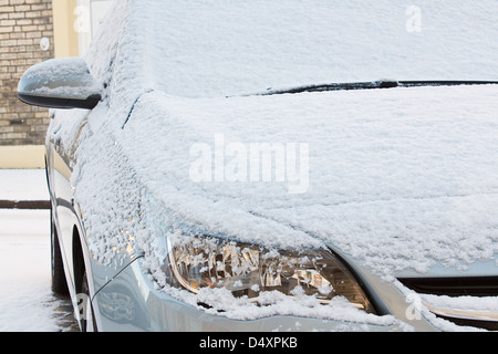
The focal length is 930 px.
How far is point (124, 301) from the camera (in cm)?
226.6
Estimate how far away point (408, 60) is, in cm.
317.8
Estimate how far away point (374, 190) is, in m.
2.290
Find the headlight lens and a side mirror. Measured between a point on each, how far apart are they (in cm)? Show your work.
Headlight lens: at (261, 270), depth ≈ 220.4 cm
Side mirror: at (60, 85), depth ≈ 306.8 cm
Gap in the image plane ≈ 84.0 cm
Depth gap = 306.8 - 220.4 = 86.4 cm
Straight-line distance = √(gap in the image plane² + depth gap²) = √(84.0² + 86.4²) = 120.5 cm
